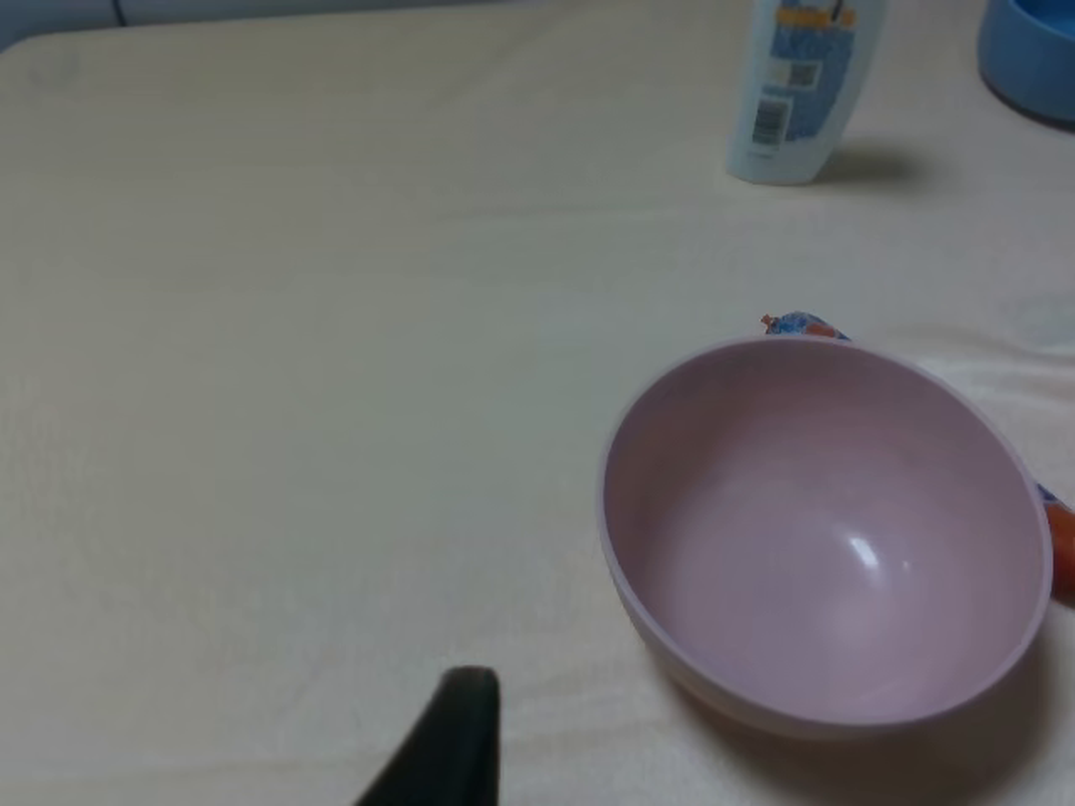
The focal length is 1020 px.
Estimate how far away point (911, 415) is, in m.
0.378
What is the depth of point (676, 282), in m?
0.500
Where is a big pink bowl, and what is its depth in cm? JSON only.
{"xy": [827, 534], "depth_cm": 39.7}
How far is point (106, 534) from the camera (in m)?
0.415
